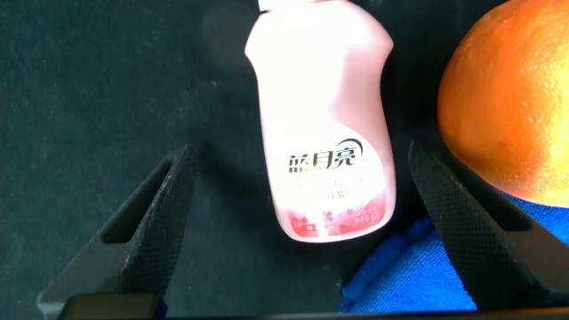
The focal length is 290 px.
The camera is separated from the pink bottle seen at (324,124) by 10.1 cm.
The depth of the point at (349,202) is 11.4 cm.
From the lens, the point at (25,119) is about 12.7 cm away.
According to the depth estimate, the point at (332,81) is 9.5 cm from the camera.
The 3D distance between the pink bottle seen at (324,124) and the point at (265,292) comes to 12.4 cm.
